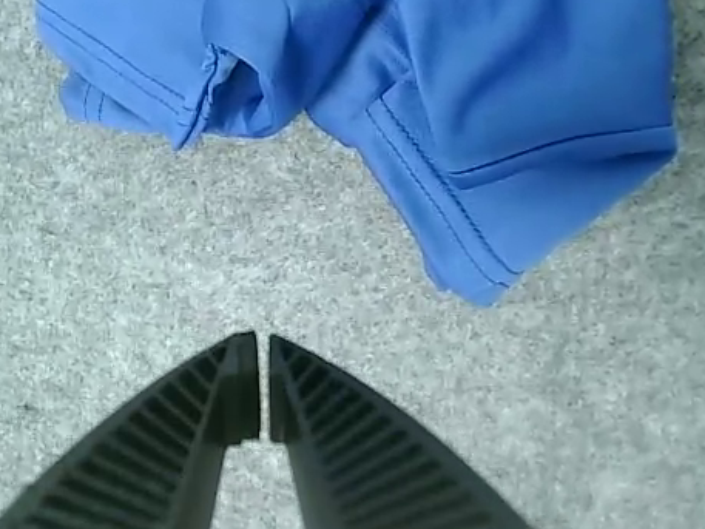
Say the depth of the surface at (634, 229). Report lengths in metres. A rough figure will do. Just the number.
0.23
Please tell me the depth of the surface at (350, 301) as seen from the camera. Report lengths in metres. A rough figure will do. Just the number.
0.26
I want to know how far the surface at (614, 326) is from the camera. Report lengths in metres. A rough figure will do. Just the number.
0.24
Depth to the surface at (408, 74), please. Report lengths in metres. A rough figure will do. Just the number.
0.23
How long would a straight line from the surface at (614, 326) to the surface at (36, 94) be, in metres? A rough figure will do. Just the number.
0.25
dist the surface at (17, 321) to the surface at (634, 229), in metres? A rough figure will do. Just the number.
0.25
